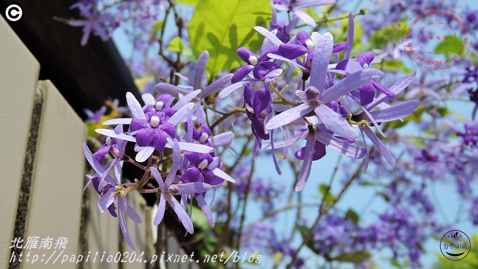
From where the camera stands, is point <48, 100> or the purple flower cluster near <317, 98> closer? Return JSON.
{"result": "purple flower cluster near <317, 98>"}
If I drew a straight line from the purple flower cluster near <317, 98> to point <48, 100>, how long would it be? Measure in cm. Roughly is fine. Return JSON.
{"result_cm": 19}
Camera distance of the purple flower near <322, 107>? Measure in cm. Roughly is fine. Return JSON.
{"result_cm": 31}
